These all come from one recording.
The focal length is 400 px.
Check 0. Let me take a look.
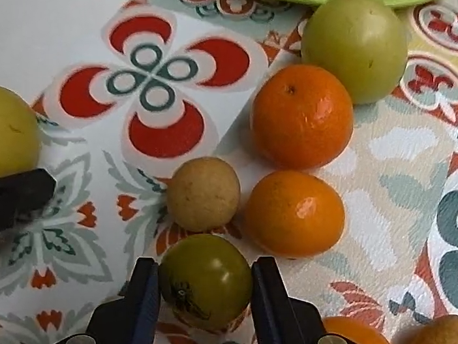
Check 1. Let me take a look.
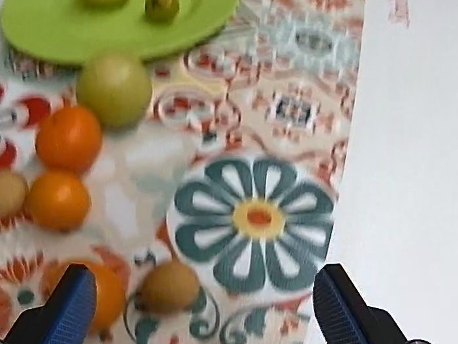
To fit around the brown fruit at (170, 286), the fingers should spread 2.5 centimeters.
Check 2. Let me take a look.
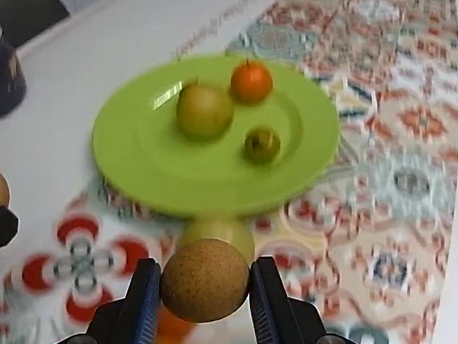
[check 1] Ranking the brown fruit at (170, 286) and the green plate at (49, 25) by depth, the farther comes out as the green plate.
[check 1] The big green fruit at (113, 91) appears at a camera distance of 23.5 centimeters.
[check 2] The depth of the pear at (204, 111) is 33.2 centimeters.
